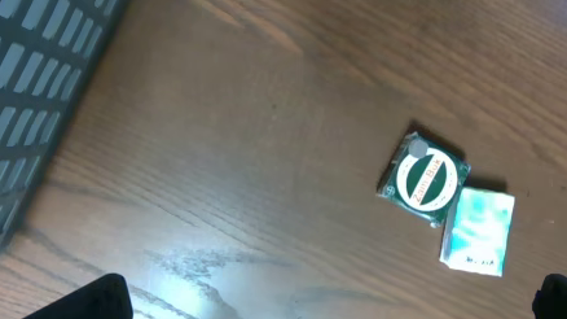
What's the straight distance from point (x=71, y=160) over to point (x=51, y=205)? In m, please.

~0.043 m

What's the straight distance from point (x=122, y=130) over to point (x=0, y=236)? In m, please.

~0.123 m

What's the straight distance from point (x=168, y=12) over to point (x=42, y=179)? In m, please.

~0.183 m

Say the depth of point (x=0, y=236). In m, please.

~0.358 m

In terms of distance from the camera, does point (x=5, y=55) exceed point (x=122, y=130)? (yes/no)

No

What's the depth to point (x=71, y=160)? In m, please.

~0.388 m

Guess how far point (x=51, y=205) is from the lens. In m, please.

~0.389 m

